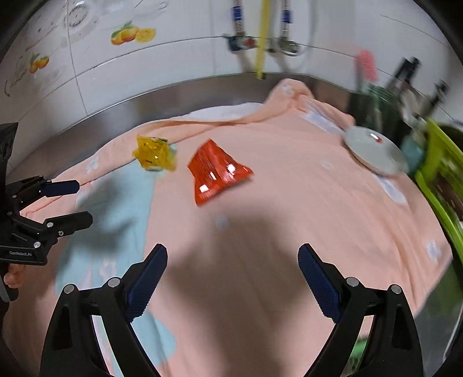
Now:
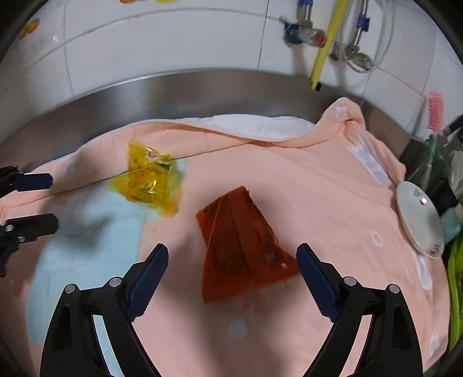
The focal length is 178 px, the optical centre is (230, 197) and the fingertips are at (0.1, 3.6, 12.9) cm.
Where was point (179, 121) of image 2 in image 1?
[168, 119]
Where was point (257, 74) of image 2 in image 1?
[215, 78]
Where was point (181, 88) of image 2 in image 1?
[164, 99]
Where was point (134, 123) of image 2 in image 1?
[137, 127]
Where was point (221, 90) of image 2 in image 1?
[192, 94]
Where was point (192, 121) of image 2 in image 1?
[176, 118]
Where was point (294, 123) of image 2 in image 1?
[249, 106]
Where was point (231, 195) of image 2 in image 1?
[205, 145]
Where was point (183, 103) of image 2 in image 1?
[167, 109]
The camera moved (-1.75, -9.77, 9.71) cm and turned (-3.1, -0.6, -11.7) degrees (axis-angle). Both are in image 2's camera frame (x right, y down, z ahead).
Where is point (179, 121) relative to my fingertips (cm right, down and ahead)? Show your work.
Match in image 1: (168, 119)
Lens distortion: too large to triangulate
Depth ≈ 23.5 cm
Right of the camera ≈ -7.4 cm
Down from the camera ≈ -11.1 cm
From the fingertips = (right, down, depth) - fingertips = (-7.4, -11.1, 23.5) - (0.1, 3.6, 12.9) = (-7.5, -14.7, 10.6) cm
Between the fingers? no
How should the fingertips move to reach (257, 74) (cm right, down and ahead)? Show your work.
Match in image 1: (215, 78)
Lens distortion: too large to triangulate
Depth ≈ 23.9 cm
Right of the camera ≈ 4.4 cm
Down from the camera ≈ -20.1 cm
From the fingertips = (right, down, depth) - fingertips = (4.4, -20.1, 23.9) - (0.1, 3.6, 12.9) = (4.3, -23.7, 11.0) cm
Between the fingers? no
